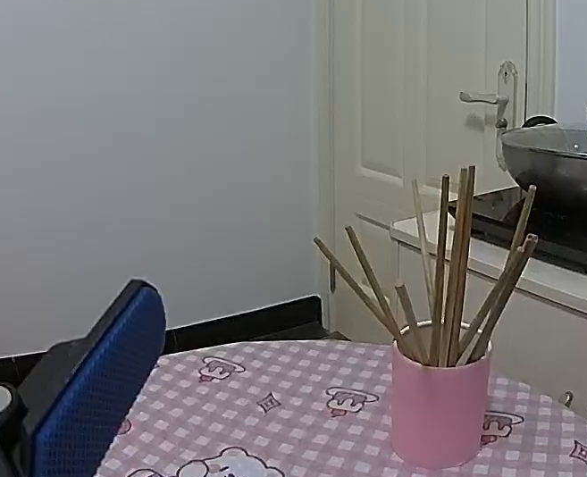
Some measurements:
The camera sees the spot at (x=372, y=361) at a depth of 2.0 feet.
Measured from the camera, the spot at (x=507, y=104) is 3.9 feet away.
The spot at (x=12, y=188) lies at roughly 5.1 feet from the camera.
